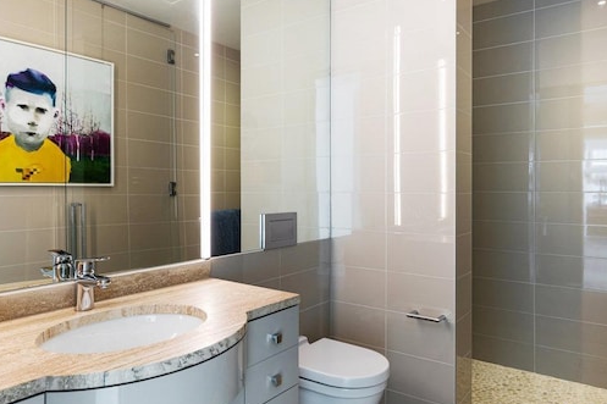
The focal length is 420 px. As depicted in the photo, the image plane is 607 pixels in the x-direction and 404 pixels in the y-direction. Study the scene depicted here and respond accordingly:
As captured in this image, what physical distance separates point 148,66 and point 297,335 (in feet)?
3.75

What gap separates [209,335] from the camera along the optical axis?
110cm

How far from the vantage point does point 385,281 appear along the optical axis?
7.12ft

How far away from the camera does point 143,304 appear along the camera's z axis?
54.6 inches

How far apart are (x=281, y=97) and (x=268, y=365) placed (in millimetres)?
1326

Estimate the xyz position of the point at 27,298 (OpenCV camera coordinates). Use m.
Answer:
(-0.82, 0.28, 1.26)

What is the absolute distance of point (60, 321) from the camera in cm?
121

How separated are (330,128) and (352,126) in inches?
5.8

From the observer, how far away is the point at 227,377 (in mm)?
1090

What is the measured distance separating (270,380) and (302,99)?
1.43 m

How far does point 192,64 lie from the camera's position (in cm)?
173

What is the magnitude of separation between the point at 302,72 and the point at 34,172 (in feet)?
4.58

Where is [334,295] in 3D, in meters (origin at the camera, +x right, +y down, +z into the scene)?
(0.17, 0.53, 2.37)

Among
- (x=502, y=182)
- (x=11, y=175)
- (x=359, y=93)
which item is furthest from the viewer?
(x=502, y=182)

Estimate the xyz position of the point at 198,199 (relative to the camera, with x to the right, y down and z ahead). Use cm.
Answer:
(-44, -1, 177)

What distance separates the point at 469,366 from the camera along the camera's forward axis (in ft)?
6.99

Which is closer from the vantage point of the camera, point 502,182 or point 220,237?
point 220,237

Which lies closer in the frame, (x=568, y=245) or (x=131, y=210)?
(x=131, y=210)

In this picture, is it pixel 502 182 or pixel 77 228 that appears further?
pixel 502 182

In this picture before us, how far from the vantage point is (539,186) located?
2.66 metres

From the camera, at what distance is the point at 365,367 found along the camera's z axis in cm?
178

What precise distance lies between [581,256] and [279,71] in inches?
82.9

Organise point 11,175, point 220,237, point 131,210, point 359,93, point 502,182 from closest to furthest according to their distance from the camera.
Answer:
point 11,175 < point 131,210 < point 220,237 < point 359,93 < point 502,182
